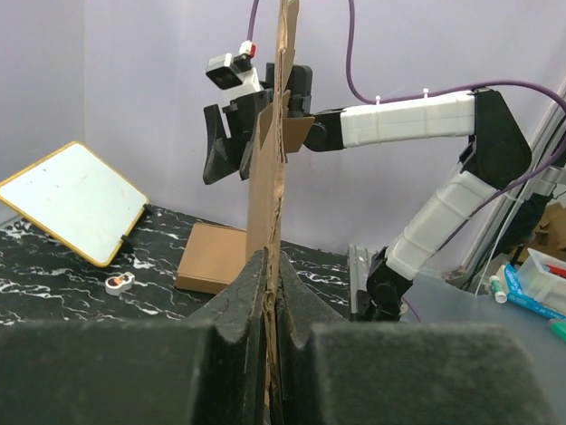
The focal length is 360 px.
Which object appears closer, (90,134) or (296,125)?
(296,125)

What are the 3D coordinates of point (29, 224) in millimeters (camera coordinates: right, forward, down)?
(-523, 713, 24)

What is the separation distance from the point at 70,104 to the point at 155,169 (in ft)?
0.804

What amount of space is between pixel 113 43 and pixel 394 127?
684 mm

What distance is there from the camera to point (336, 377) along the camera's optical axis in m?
0.030

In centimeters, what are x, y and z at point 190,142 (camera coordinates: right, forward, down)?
(-22.9, 87.5, -17.2)

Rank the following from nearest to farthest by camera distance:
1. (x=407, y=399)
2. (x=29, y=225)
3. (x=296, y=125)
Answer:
(x=407, y=399) < (x=296, y=125) < (x=29, y=225)

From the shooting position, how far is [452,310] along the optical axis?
77.9 cm

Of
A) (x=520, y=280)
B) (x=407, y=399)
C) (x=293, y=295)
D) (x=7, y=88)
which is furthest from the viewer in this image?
(x=520, y=280)

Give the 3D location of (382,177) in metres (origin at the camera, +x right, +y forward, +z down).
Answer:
(0.235, 0.847, -0.084)

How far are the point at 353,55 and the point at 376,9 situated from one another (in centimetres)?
9.2

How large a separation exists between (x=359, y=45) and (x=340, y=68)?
0.185 ft

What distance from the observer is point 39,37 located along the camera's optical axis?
27.58 inches

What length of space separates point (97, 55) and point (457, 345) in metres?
0.993

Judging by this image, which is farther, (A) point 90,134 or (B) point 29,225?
(A) point 90,134

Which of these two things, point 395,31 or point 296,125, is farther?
point 395,31

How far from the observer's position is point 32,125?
0.739 m

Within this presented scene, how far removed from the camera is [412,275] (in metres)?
0.579

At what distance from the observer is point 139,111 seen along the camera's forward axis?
2.835 feet

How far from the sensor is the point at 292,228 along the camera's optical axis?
3.000 ft

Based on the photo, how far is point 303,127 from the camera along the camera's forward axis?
20.59 inches

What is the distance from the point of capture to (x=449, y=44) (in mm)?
710

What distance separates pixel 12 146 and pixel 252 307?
2.741ft
